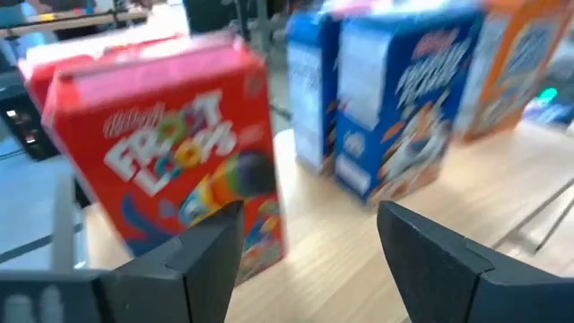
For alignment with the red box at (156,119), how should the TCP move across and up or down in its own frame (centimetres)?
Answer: 5.7 centimetres left, then 3.5 centimetres up
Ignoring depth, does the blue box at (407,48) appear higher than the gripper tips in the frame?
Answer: yes
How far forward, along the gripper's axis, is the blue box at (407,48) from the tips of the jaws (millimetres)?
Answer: 59 millimetres
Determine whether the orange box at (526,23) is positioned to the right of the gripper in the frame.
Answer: yes
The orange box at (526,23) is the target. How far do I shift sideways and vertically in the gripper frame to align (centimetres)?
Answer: 16.0 centimetres right, then 7.9 centimetres up
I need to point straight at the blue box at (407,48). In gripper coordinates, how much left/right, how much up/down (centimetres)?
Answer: 4.9 centimetres right, then 6.1 centimetres up
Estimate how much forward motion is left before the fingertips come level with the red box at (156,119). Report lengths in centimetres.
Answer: 0.5 centimetres
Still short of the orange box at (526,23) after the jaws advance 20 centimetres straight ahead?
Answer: no
